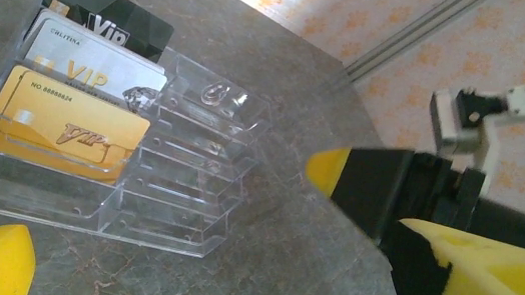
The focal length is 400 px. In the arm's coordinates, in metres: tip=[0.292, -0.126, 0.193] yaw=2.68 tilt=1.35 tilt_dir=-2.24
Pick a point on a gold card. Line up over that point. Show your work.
Gold card: pixel (48, 124)
Where the gripper would land: below the image
Error right in the image ~ -0.015 m
Error up in the image ~ 0.120 m
Image right, in the arm's axes = (cos(yaw), sin(yaw)) = (cos(2.68), sin(2.68)) = (-0.895, 0.445)
Image up, in the arm's axes = (-sin(yaw), cos(yaw)) = (-0.445, -0.895)
Move = error right * image right + error up * image up = -0.015 * (-0.895, 0.445) + 0.120 * (-0.445, -0.895) = (-0.040, -0.114) m
Target = tip + move = (0.292, -0.126) + (-0.040, -0.114) = (0.252, -0.240) m
Distance to move = sqrt((-0.040)**2 + (-0.114)**2) = 0.121 m
Lined up already (within 0.02 m)? 0.121 >= 0.02, so no
